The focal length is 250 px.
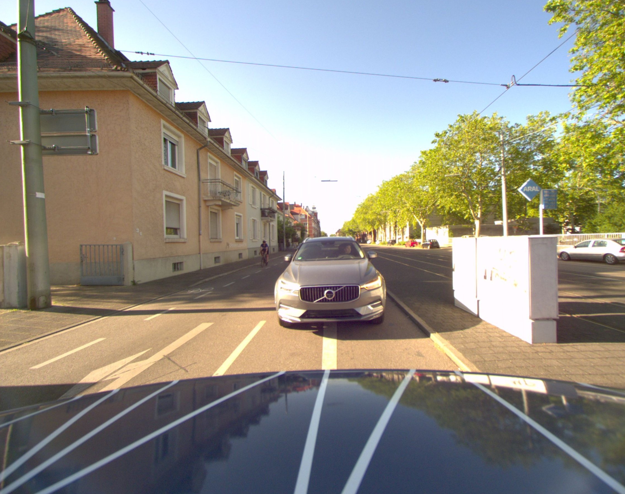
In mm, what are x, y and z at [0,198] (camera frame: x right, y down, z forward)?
(-11343, -1762, 9951)

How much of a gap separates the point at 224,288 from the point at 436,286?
24.8 ft

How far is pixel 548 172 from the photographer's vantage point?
2246 cm

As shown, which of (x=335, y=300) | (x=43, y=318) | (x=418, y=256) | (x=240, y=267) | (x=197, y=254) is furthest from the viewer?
(x=418, y=256)

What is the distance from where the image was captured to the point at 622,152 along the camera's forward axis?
450 inches

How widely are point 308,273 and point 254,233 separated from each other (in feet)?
69.2

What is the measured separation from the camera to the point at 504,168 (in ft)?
76.4

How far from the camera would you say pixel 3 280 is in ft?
20.5

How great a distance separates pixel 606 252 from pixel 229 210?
22518mm

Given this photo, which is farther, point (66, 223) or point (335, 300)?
point (66, 223)

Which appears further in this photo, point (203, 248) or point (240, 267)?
point (240, 267)

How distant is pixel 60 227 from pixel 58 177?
1.83m

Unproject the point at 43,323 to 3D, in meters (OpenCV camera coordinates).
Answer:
(-5.82, 1.66, 5.91)

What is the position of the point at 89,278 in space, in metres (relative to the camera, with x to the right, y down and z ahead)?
(-8.05, 1.12, 9.71)

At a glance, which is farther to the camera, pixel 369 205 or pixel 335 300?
pixel 369 205

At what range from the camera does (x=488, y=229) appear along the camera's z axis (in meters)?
41.6

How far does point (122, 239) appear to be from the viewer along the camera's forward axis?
9712 mm

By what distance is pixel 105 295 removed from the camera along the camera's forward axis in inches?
340

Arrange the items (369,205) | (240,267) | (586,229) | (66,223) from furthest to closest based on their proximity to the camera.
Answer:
(369,205) > (586,229) > (240,267) > (66,223)

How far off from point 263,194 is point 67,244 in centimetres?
1966

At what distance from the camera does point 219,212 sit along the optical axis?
17083 mm

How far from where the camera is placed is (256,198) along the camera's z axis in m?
25.4

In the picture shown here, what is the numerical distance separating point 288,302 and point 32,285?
6.48 metres
